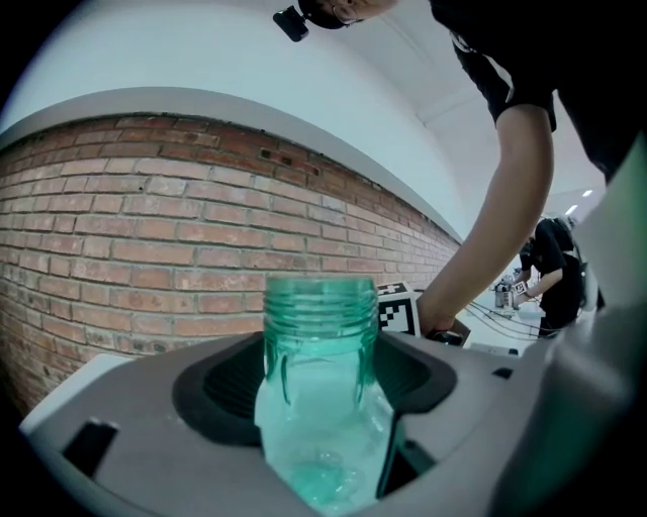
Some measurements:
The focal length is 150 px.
I need to know which of the spot at <235, 267> and the spot at <245, 349> is farther from the camera.
Options: the spot at <245, 349> | the spot at <235, 267>
Answer: the spot at <235, 267>
Depth reading at the spot at <400, 346>?
Options: 25.5 cm | 6.2 cm | 12.6 cm | 51.9 cm
Answer: 6.2 cm
need distance the spot at <400, 346> to the spot at <235, 267>
Options: 70.4 cm | 23.6 cm | 40.8 cm | 121.4 cm
Answer: 40.8 cm
Tell me the distance from the camera to the spot at <361, 264>.
Options: 62.6 cm | 222.6 cm | 145.8 cm | 95.5 cm
Answer: 62.6 cm
What depth does the camera see the spot at <383, 318> at?
Options: 18.7 cm | 12.6 cm | 27.8 cm | 41.3 cm
Answer: 18.7 cm
So how far away from us is the spot at <281, 308> in this picture?
Options: 6.7 cm | 14.4 cm
Answer: 6.7 cm
From the camera, how far is the spot at <384, 314>?
Options: 18.8 cm | 8.9 cm | 4.2 cm
Answer: 18.8 cm
dist the spot at <383, 318> to the spot at <384, 314>?
Answer: 0.6 cm
